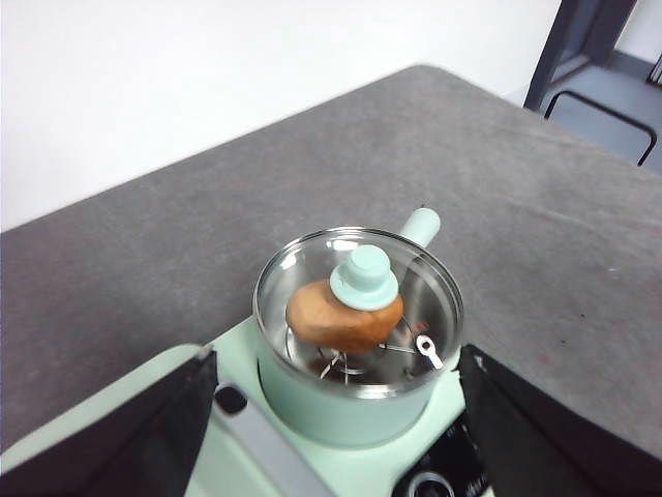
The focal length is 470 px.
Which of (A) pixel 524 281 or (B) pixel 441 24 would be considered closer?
(A) pixel 524 281

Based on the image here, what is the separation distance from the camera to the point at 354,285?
334 millimetres

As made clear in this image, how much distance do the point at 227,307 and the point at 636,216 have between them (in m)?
0.602

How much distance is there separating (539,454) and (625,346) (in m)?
0.539

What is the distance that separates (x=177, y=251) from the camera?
0.571 metres

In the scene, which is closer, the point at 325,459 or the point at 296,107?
the point at 325,459

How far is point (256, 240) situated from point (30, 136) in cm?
27.7

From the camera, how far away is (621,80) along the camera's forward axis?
9.487 ft

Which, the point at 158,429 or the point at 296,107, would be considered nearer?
the point at 158,429

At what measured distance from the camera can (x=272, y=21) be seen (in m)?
0.674

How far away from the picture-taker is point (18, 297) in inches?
19.93

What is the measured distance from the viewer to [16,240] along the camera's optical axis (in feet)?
1.841

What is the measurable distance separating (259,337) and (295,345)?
30 millimetres

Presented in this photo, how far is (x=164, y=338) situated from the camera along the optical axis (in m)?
0.486

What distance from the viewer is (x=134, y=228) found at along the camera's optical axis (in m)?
0.592

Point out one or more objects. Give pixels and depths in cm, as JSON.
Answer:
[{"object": "potato", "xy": [333, 319], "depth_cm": 35.0}, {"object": "lid", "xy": [362, 278], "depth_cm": 32.8}, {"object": "small steamer", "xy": [358, 398], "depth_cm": 30.2}]

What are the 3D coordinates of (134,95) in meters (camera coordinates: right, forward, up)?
(-0.256, 0.593, 0.192)

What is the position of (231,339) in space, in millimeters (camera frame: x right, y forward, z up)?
(-94, 412, -79)
